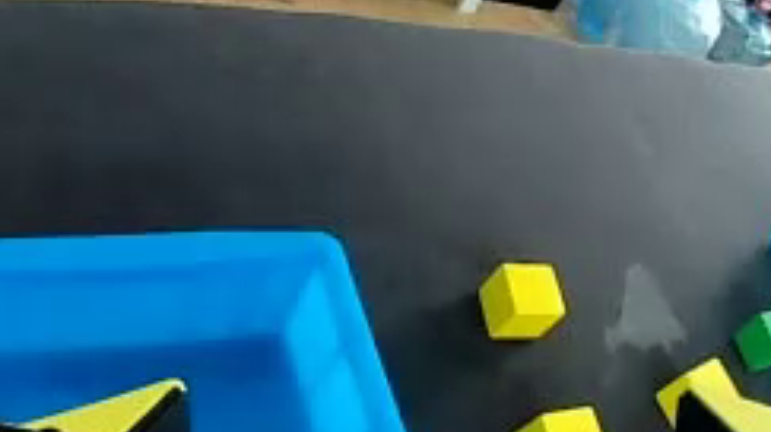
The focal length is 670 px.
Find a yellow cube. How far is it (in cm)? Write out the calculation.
Position in the image: (521, 293)
Edge pixels: (483, 301), (563, 301)
Apparent span = 563 - 483 = 80 px
Physical span ≈ 4.1 cm
Depth = focal length × physical span / apparent span = 670 × 4.1 / 80 = 34.3 cm
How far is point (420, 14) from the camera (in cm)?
179.4
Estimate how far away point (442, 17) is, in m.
1.827
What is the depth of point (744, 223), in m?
0.502
